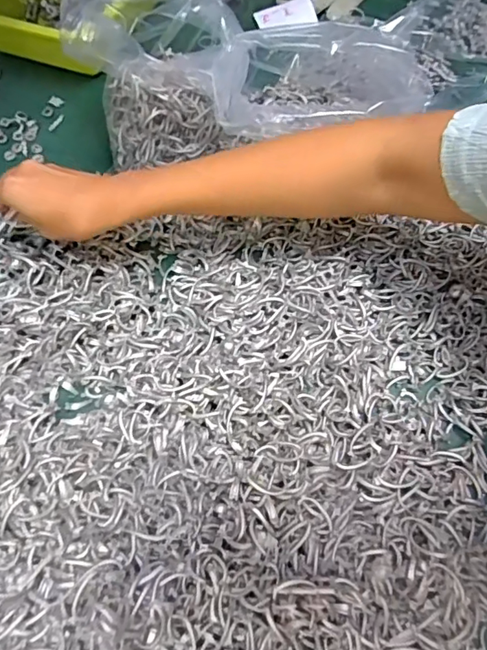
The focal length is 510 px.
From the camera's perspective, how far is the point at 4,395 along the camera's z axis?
429 mm

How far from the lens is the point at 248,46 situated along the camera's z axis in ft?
1.336

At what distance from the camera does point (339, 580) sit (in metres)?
0.340

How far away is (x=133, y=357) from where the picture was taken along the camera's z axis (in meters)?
0.428

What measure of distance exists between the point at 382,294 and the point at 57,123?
401 mm

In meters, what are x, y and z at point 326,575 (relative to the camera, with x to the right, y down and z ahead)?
(0.057, 0.162, 0.345)

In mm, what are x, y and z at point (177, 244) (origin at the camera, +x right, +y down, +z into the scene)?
(-59, -77, 484)

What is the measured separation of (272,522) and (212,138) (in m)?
0.333

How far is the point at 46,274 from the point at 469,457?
0.378m

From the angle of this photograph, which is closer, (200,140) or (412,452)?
(412,452)

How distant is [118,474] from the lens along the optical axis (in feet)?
1.252

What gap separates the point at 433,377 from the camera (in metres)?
0.407

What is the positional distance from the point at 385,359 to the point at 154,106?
0.991 ft

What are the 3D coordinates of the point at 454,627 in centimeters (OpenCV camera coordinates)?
(13.7, 19.3, 33.0)

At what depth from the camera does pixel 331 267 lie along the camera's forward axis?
45.4 cm

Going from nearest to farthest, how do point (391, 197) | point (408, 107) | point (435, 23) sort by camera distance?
point (391, 197)
point (408, 107)
point (435, 23)

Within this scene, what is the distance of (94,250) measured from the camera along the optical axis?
0.486m

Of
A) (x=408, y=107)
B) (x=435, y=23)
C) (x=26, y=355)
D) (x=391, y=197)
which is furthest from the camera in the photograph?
(x=435, y=23)

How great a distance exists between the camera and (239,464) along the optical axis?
382 millimetres

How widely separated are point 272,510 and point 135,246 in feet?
0.860

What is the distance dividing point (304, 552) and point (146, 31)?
0.458 m

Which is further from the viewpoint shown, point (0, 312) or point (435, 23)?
point (435, 23)

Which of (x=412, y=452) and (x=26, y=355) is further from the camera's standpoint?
(x=26, y=355)
